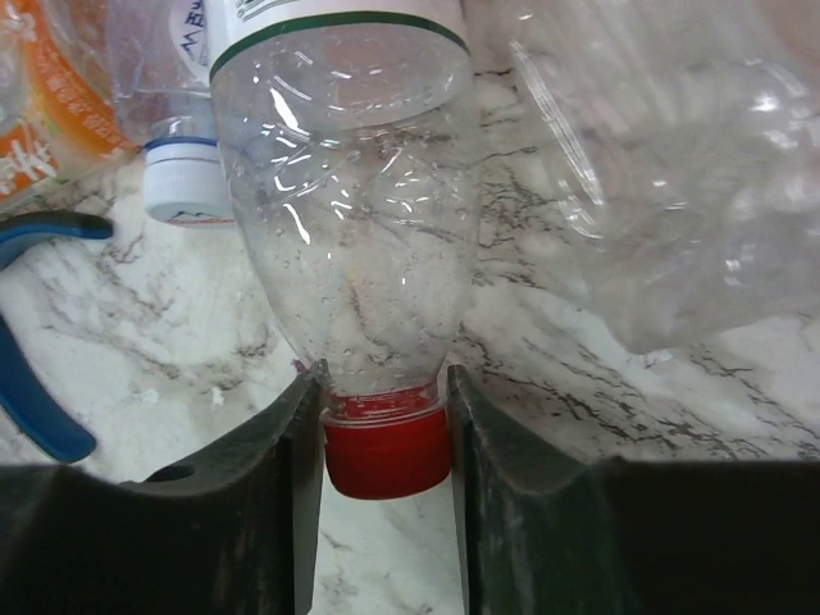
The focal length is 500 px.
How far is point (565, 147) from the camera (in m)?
0.14
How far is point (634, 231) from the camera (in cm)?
13.0
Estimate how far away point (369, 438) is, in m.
0.12
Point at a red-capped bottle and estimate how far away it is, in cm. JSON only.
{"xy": [346, 231], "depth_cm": 10.7}
